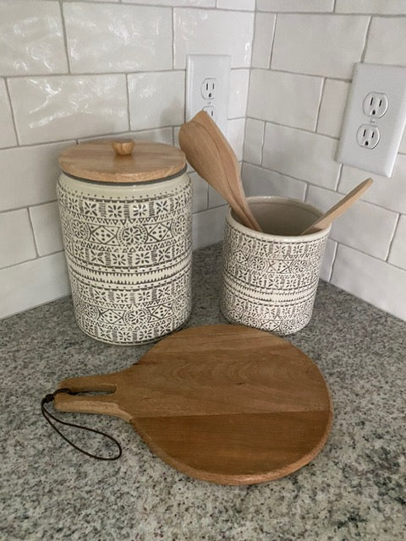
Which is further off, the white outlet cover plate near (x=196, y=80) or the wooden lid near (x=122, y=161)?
the white outlet cover plate

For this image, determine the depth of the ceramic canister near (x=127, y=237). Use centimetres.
~76.8 centimetres

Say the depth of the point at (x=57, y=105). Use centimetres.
~85.1 centimetres

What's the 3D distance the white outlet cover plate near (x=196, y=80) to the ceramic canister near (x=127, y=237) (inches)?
~12.9 inches

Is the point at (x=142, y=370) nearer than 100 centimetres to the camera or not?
yes

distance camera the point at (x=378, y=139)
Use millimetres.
~887 millimetres

